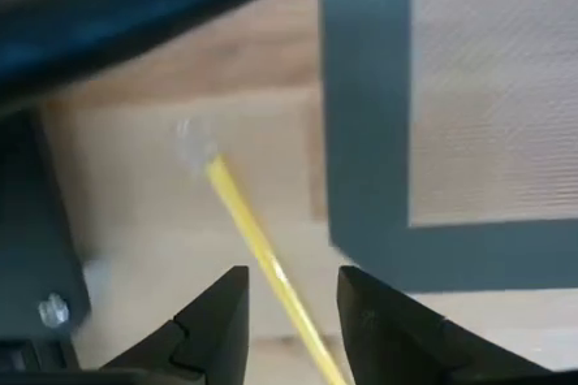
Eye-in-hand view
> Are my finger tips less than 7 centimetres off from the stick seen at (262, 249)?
Yes.
